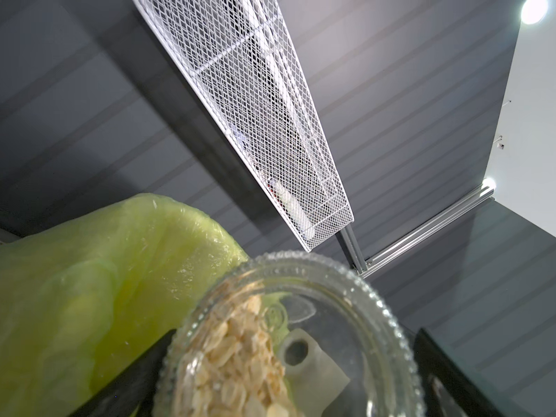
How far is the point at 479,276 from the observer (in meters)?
0.614

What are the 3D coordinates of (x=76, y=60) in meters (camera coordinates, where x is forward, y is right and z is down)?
(0.305, -0.242, -0.168)

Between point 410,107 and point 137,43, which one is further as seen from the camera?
point 410,107

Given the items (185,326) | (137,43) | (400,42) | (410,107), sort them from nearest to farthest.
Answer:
(185,326) < (137,43) < (400,42) < (410,107)

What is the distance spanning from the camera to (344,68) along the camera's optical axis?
390 millimetres

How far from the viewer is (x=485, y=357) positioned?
516mm

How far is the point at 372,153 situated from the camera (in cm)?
51.4

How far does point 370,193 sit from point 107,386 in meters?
0.598

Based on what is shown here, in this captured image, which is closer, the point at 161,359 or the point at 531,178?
the point at 161,359

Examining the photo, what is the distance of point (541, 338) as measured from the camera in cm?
48.9

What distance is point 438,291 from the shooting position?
0.642m

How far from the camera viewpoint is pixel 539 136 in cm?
50.4

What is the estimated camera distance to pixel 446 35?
1.321 feet

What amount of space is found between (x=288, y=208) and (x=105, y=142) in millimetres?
289

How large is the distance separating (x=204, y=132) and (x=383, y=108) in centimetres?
34.6

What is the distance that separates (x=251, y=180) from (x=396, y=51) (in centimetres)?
34.2

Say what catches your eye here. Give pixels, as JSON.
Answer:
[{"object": "squat clear jar", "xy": [325, 289]}]

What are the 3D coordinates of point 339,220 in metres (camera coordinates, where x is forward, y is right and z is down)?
(0.414, 0.113, 0.020)
